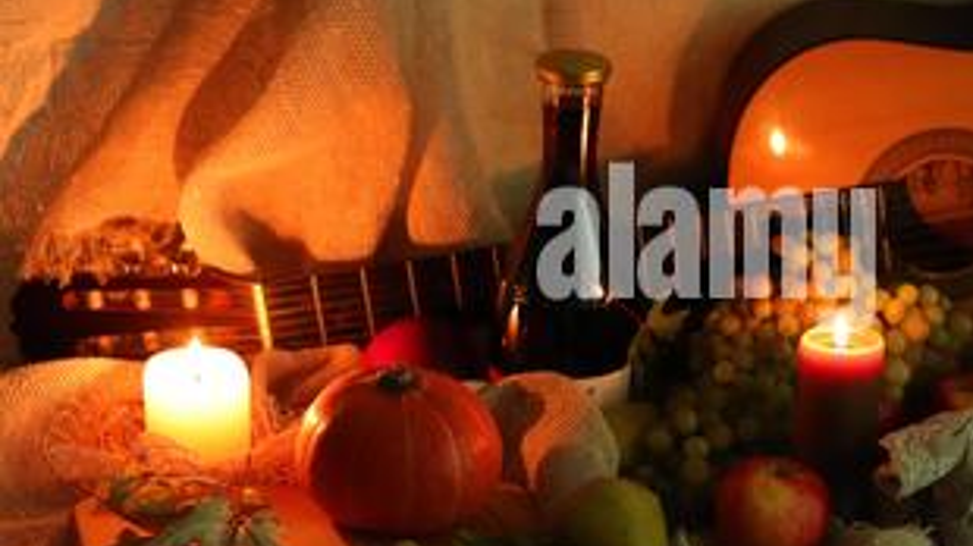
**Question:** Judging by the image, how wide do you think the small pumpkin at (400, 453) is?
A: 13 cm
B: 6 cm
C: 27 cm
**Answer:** A

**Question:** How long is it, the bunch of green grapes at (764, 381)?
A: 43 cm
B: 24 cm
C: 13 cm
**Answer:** B

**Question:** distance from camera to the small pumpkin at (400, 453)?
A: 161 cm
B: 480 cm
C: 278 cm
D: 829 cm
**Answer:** A

